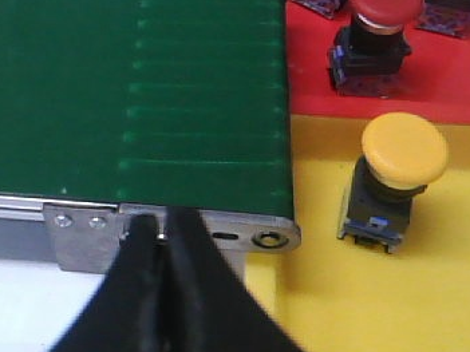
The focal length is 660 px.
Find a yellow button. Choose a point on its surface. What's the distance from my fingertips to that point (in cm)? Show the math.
Where the fingertips would meet: at (176, 264), depth ≈ 11.7 cm
Yellow button: at (406, 151), depth ≈ 29.7 cm
Ahead = object depth - fingertip depth = 29.7 - 11.7 = 18.0 cm
Right of the fingertips ≈ 10.8 cm
Down from the fingertips ≈ -0.1 cm
Distance = √(ahead² + right² + down²) = √(18.0² + 10.8² + (-0.1)²) = 21.0 cm
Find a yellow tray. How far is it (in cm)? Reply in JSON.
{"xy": [465, 325], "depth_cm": 32.5}
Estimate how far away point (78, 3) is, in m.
0.367
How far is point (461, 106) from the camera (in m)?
0.372
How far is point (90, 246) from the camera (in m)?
0.319
